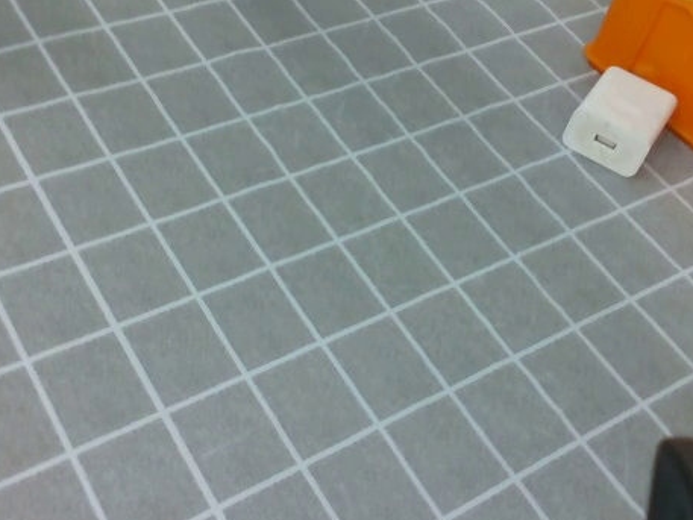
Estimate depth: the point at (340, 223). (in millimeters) About 479 millimeters.
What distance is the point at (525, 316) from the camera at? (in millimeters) About 462 millimeters.
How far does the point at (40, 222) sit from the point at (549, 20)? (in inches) About 14.1 inches.
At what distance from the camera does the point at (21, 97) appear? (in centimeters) About 49.9 centimeters.
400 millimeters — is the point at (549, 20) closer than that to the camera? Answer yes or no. No.
